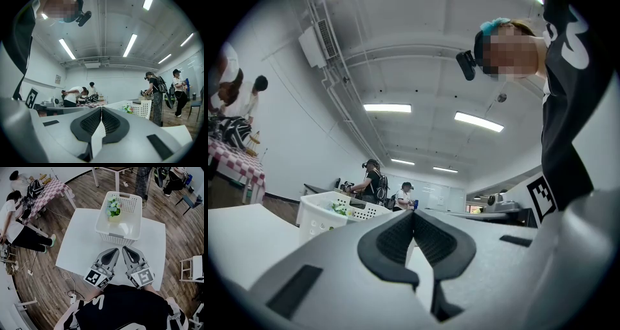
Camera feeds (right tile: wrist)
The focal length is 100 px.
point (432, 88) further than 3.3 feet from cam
yes
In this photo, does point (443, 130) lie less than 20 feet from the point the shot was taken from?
yes
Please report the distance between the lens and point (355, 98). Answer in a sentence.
The camera is separated from point (355, 98) by 7.8 feet.
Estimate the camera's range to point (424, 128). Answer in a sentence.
Seen from the camera, point (424, 128) lies at a depth of 11.5 feet.
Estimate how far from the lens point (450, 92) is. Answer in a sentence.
In camera coordinates, point (450, 92) has a depth of 6.8 feet.
